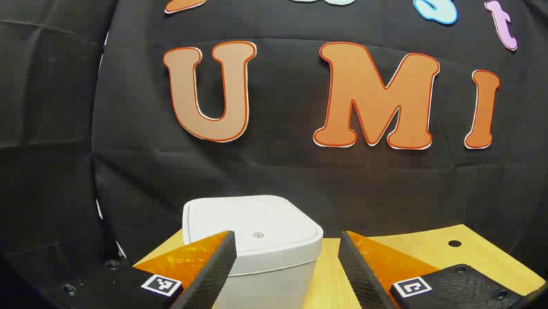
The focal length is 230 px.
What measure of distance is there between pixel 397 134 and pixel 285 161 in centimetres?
34.3

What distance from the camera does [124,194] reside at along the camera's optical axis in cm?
70.7

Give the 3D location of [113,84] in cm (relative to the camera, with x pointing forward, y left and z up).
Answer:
(59.1, 56.2, 24.9)

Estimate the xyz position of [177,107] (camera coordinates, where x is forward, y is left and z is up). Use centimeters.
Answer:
(65.5, 31.1, 16.1)

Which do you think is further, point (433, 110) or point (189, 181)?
point (189, 181)

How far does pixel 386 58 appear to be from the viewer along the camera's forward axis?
0.54m

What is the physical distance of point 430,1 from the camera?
0.44m

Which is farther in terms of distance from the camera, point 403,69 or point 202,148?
point 202,148

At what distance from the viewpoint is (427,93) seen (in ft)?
1.74

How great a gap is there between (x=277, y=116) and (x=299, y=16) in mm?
352

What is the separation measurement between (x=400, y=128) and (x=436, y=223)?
0.49 metres

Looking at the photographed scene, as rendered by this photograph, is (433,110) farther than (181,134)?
No

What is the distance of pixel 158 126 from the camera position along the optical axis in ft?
2.25

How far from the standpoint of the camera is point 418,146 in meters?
0.58

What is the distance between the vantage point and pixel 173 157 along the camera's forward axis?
27.90 inches

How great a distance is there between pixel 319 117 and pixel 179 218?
67.0 cm

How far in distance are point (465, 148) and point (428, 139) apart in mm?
194

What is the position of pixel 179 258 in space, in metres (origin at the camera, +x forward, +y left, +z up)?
(0.110, 0.055, -0.071)

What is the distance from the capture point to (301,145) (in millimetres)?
636

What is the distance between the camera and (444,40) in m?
0.48

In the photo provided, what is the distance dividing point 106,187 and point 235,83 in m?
0.67
